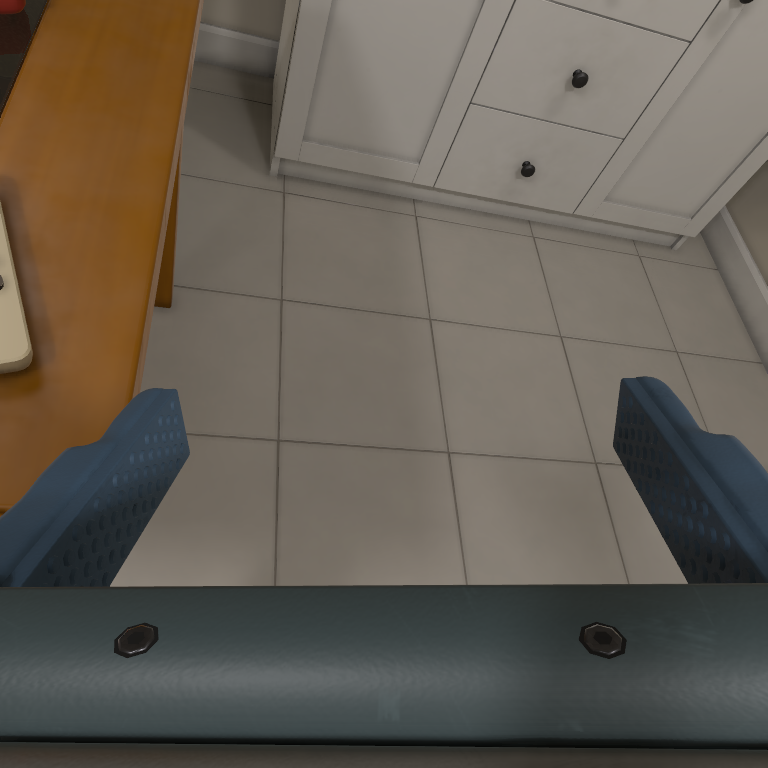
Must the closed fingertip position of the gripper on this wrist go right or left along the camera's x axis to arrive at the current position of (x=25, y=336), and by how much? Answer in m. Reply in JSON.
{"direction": "left", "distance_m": 0.160}

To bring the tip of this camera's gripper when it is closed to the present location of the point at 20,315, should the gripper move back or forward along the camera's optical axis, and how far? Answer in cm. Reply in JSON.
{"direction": "forward", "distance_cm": 11.8}

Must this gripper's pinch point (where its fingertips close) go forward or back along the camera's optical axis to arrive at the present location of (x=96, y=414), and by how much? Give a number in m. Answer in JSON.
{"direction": "forward", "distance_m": 0.117}

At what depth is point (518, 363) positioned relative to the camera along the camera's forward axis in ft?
4.679

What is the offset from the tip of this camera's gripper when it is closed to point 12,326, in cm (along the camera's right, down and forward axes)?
(-16.6, -3.4, 11.4)

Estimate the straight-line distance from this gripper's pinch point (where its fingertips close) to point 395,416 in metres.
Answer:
1.091

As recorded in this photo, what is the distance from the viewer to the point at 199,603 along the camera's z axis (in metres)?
0.074

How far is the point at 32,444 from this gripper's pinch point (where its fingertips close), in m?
0.182

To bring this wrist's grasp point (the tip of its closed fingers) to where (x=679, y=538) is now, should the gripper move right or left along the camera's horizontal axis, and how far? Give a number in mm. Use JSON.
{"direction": "right", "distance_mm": 54}

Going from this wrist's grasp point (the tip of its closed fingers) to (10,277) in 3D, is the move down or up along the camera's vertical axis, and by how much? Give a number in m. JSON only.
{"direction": "up", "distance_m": 0.057}

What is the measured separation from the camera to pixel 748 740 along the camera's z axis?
0.188 feet

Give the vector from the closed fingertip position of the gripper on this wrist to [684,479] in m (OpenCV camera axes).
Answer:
(0.053, 0.009, -0.046)

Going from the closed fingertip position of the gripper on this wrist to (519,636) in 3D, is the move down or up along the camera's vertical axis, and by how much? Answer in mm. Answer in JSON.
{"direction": "down", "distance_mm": 18}

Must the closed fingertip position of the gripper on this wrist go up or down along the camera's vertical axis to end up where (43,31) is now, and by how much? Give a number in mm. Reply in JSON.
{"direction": "up", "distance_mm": 236}

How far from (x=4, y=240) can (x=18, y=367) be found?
0.069m

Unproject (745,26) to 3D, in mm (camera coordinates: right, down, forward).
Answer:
(734, -726, 1288)

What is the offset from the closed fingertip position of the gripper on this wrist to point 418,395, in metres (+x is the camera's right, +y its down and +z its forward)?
(0.067, 0.015, 1.134)

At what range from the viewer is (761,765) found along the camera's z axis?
5.4 centimetres
